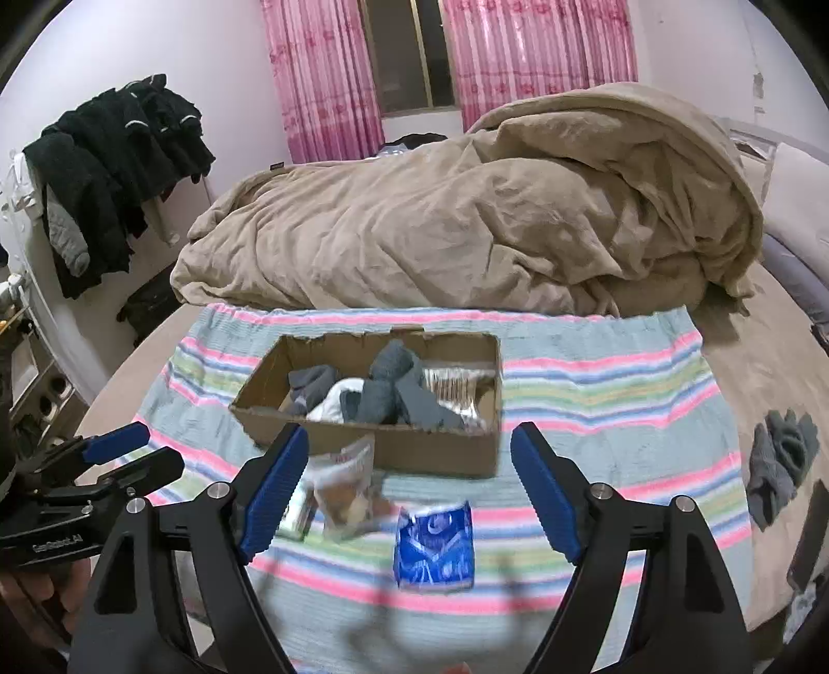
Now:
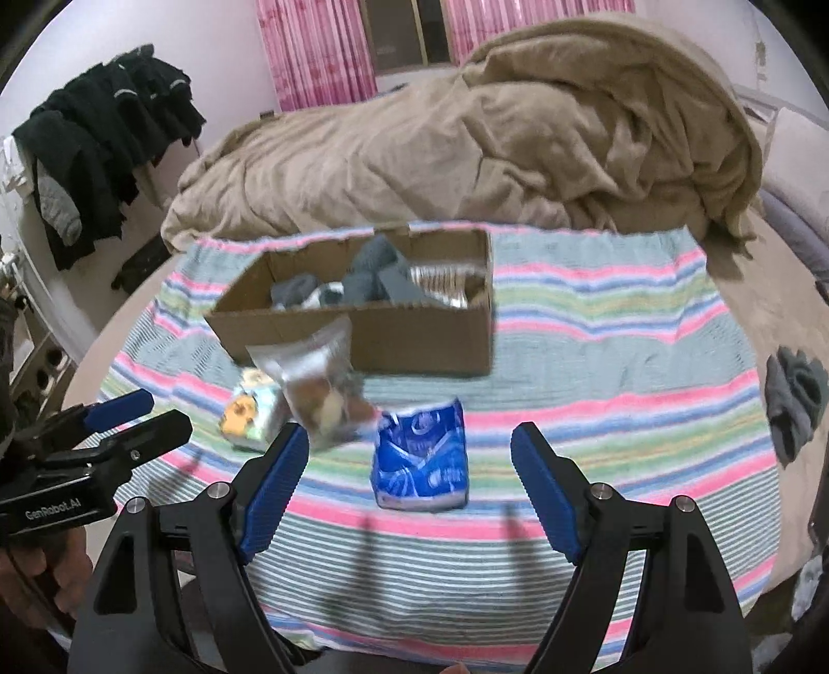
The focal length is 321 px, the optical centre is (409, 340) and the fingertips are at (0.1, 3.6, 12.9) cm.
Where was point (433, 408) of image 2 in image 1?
[446, 510]
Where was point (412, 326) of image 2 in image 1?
[429, 443]
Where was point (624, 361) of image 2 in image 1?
[617, 455]
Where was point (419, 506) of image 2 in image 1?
[434, 589]
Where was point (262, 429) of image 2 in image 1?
[293, 521]
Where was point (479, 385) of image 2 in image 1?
[485, 486]
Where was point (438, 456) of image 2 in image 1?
[450, 551]
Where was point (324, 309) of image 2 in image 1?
[350, 425]
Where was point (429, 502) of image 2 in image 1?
[442, 587]
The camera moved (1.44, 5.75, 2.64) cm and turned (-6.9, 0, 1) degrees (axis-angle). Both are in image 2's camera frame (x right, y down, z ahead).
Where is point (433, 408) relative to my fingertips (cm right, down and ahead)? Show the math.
Match in image 1: (446, 510)
Lens distortion: too large to triangulate
Depth by eye: about 20.6 cm
Right of the camera = (x - centre x) * depth / focal length = (433 - 409) * 20.6 / 321 = 1.5 cm
Down from the camera = (y - centre y) * depth / focal length = (408 - 340) * 20.6 / 321 = 4.4 cm
From the fingertips = (right, down, depth) - fingertips = (1.5, 4.4, 20.6) - (0.1, 3.6, 12.9) = (1.4, 0.8, 7.7) cm
Would the fingertips close on that exact spot? no
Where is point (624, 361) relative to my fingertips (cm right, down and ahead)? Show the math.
Match in image 1: (617, 455)
Lens distortion: too large to triangulate
Depth by eye: about 22.2 cm
Right of the camera: about 17.9 cm
Down from the camera: about 1.7 cm
From the fingertips = (right, down, depth) - fingertips = (17.9, 1.7, 22.2) - (0.1, 3.6, 12.9) = (17.8, -1.9, 9.3) cm
Would the fingertips close on that exact spot? no
